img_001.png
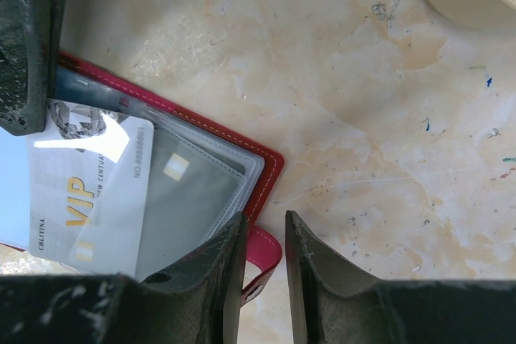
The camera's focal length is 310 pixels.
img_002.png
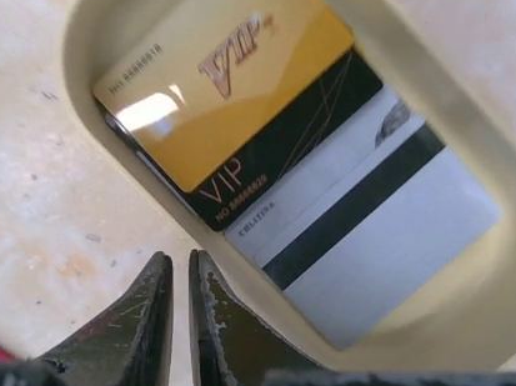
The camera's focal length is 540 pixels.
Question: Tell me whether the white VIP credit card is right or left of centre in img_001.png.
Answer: Left

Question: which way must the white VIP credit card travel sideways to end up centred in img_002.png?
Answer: Left

